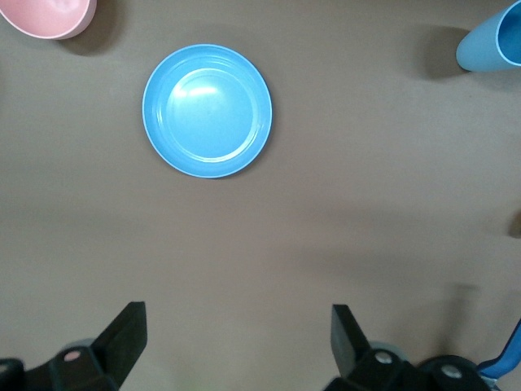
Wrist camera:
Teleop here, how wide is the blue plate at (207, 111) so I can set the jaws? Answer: 20 centimeters wide.
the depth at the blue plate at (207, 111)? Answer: 49 centimeters from the camera.
